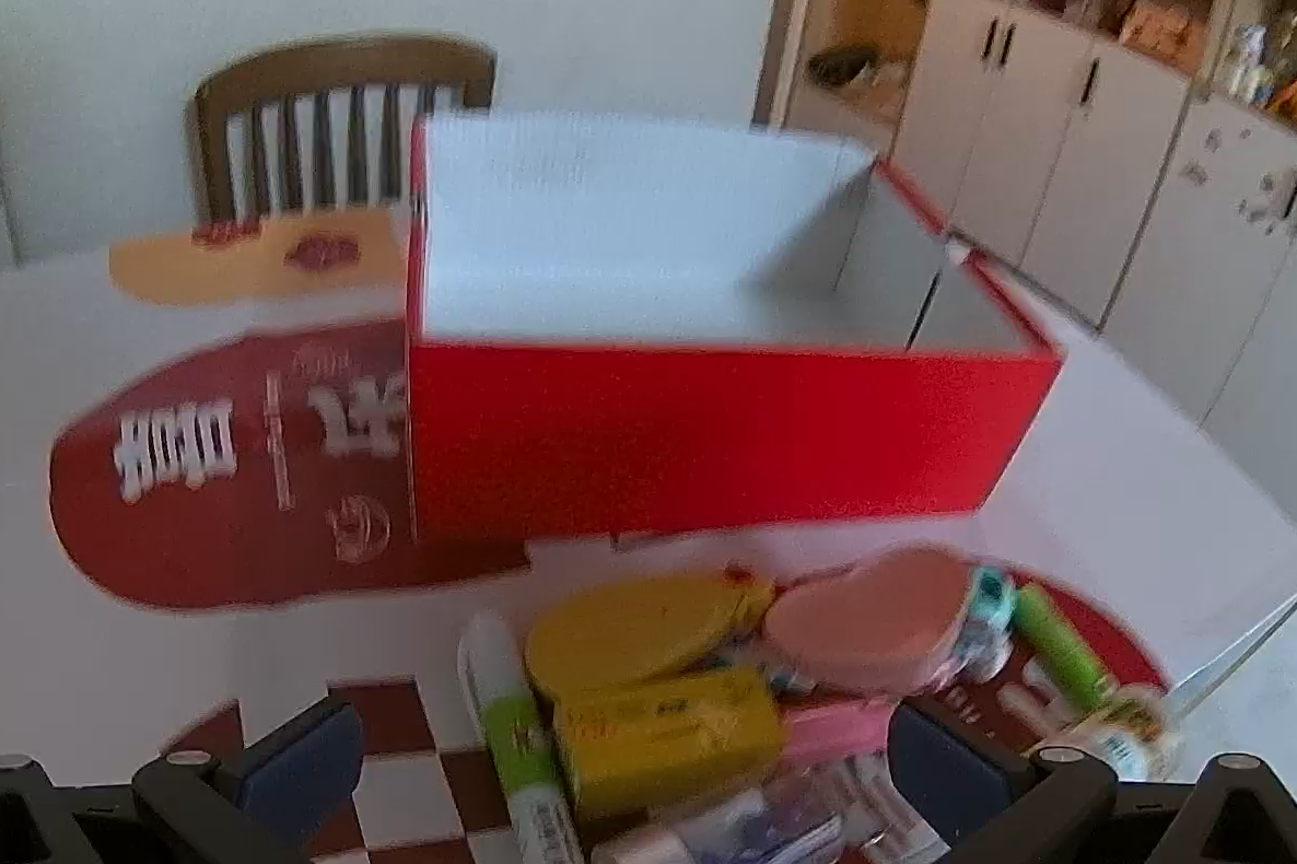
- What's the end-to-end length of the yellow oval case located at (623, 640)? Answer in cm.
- ~8.9 cm.
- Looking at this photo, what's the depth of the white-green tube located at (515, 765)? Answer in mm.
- ~248 mm.
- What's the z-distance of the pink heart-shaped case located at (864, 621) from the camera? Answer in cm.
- ~26.6 cm.
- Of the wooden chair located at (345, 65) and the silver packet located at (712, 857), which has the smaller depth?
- The silver packet.
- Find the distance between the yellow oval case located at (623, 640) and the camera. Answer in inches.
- ~11.0 in.
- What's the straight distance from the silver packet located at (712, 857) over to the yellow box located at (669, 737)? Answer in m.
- ~0.040 m.
